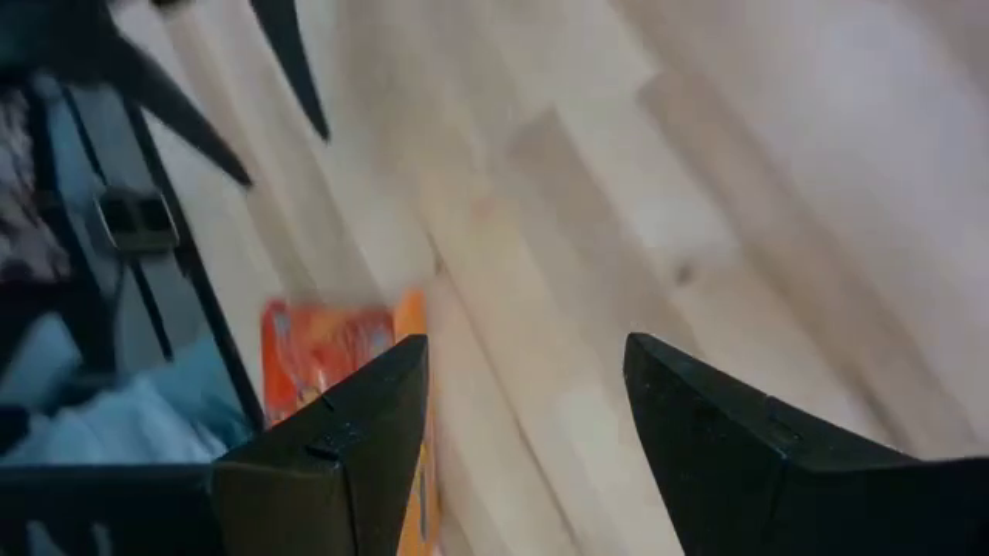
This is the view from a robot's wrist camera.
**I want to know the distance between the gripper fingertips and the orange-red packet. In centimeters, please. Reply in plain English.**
I'd put it at 18cm.

